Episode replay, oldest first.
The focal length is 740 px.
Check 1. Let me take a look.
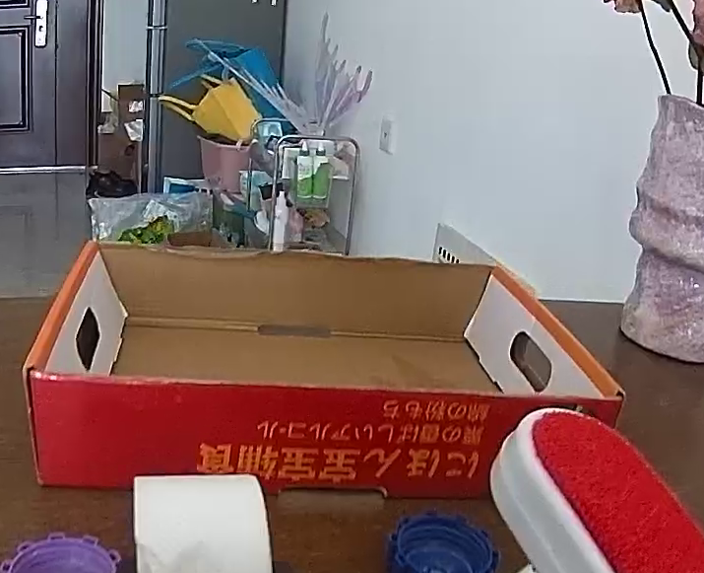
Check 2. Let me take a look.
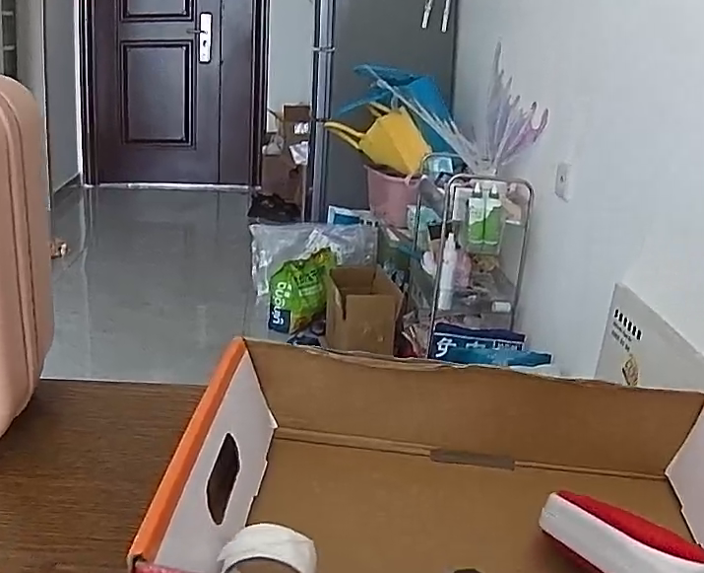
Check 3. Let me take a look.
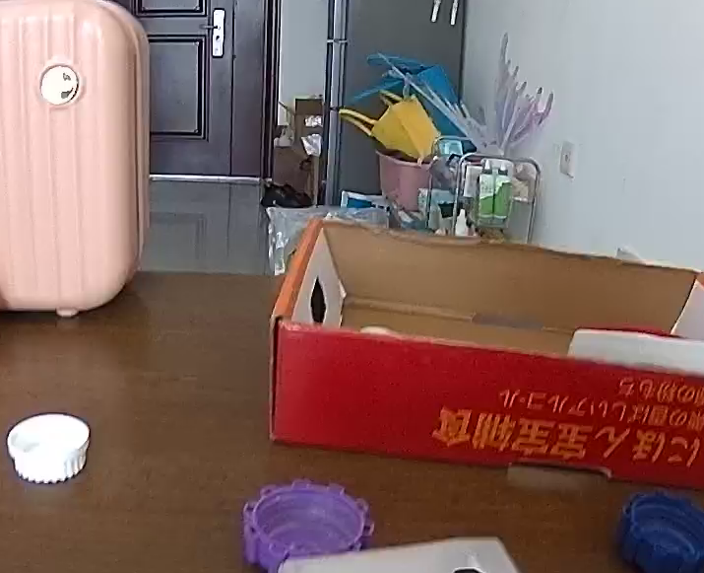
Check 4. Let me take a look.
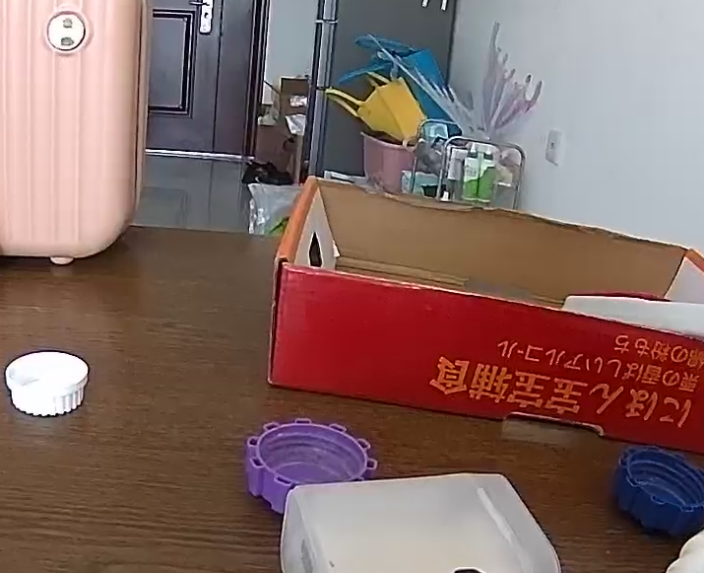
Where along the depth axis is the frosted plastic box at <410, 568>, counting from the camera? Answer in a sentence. The z-distance from the camera to the frosted plastic box at <410, 568> is 0.220m.
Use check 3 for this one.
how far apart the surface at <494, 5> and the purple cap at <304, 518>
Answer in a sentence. The vector from the surface at <494, 5> to the purple cap at <304, 518> has a length of 2.612m.
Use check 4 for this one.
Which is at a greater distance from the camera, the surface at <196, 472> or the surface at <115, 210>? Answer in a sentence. Of the surface at <196, 472> and the surface at <115, 210>, the one sitting further away is the surface at <115, 210>.
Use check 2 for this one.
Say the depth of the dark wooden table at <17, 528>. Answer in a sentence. The camera is separated from the dark wooden table at <17, 528> by 0.358m.
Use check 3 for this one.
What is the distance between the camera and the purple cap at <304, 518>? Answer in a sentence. Relative to the camera, the purple cap at <304, 518> sits at a depth of 0.298m.
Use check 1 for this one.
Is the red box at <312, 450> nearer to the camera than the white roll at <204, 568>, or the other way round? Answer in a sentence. Checking the white roll at <204, 568> against the red box at <312, 450>, the one with less depth is the white roll.
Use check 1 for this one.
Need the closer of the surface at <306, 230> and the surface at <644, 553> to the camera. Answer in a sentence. The nearer to the camera, of the surface at <306, 230> and the surface at <644, 553>, is the surface at <644, 553>.
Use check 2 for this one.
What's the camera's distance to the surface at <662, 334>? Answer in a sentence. Along the camera's viewing axis, the surface at <662, 334> is 1.282m out.
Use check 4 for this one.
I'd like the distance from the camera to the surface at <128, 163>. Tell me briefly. The camera is separated from the surface at <128, 163> by 0.503m.
